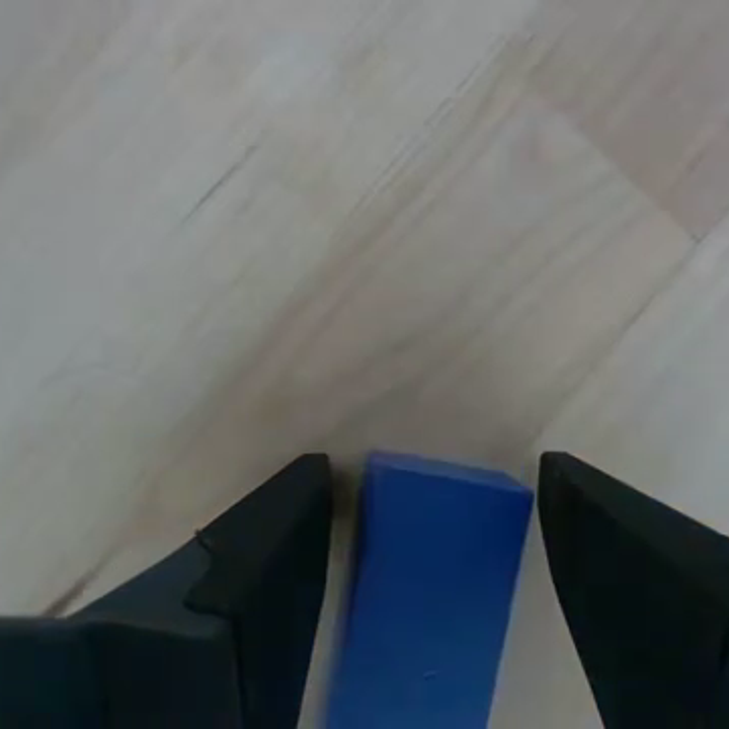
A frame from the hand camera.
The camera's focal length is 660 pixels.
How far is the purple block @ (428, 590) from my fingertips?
1.7 cm.
